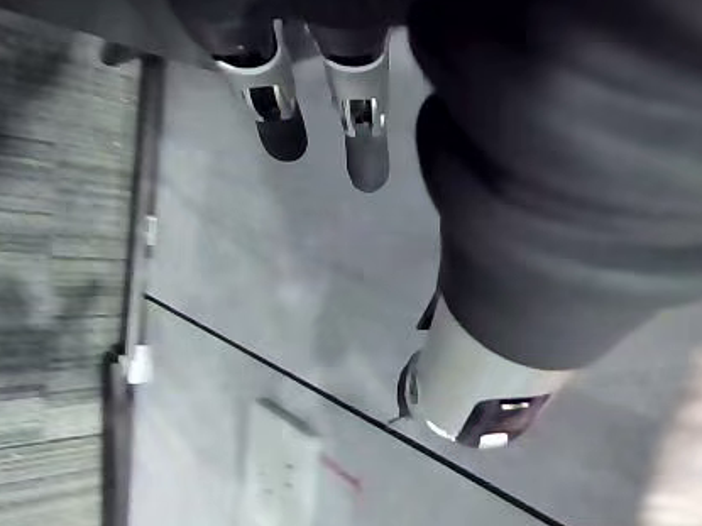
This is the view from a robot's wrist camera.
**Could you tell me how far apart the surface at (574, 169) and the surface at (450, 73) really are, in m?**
About 0.020 m

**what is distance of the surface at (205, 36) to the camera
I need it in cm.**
About 11.9 cm

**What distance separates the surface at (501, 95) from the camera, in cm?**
About 6.0 cm

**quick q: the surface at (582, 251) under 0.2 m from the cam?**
Yes

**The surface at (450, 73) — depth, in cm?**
About 6.5 cm

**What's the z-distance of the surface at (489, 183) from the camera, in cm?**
About 6.7 cm

